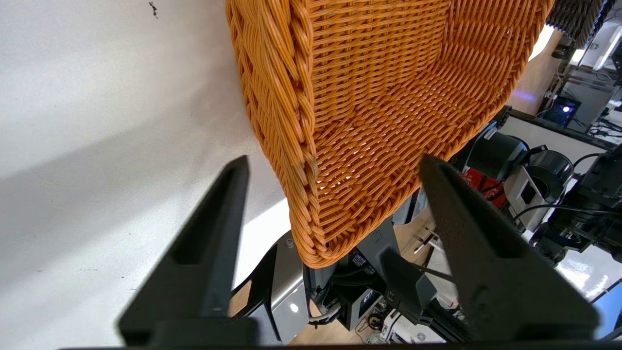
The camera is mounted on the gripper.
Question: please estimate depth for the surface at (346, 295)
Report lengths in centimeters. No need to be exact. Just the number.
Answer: 49

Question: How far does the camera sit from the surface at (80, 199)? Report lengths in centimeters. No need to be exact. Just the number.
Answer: 16

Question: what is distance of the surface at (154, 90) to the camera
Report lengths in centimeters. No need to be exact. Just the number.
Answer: 16

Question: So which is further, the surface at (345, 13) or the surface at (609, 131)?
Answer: surface at (609, 131)

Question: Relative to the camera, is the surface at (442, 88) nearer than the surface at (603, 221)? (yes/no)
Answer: Yes.

